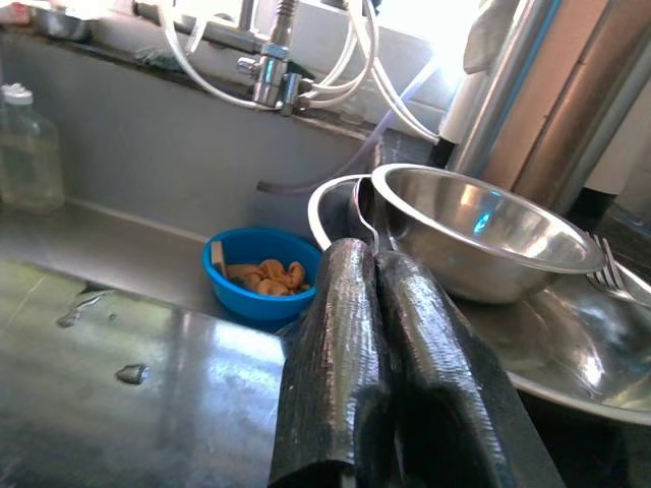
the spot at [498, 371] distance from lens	61 millimeters
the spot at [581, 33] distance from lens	273 millimeters
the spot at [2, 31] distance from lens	517 millimeters
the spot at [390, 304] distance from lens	72 millimeters
